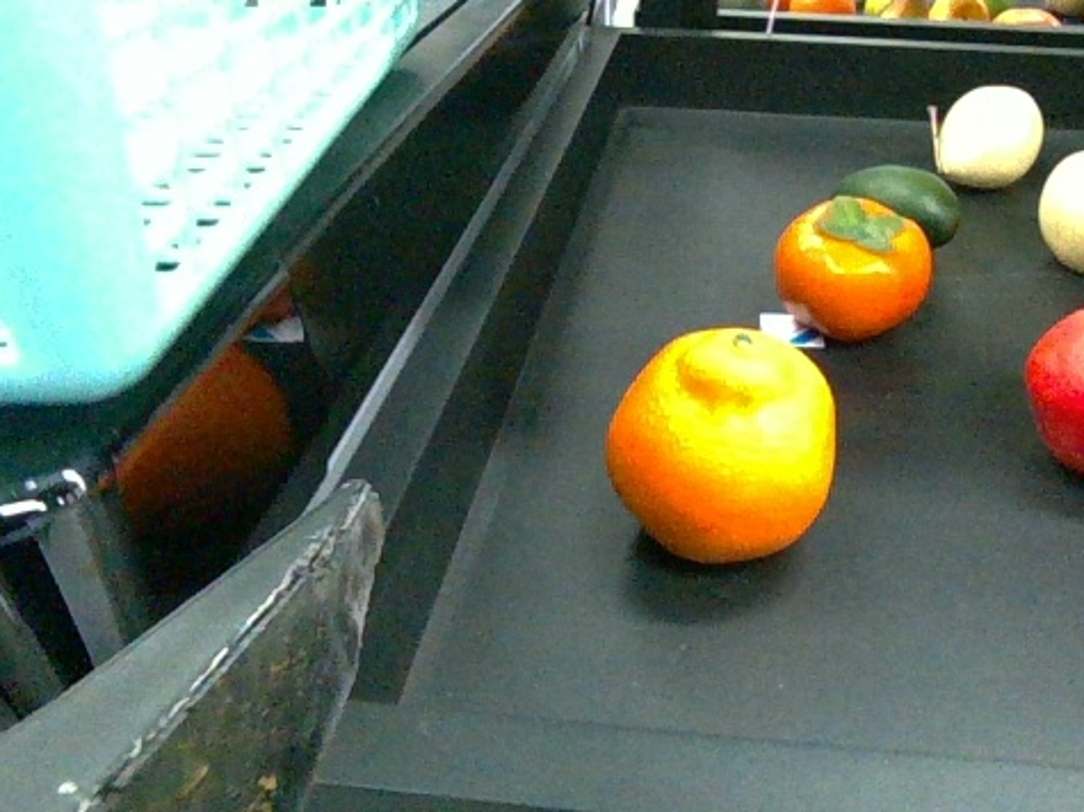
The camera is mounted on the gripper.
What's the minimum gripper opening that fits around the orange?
roughly 9.9 centimetres

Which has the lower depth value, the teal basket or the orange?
The teal basket is nearer the lens.

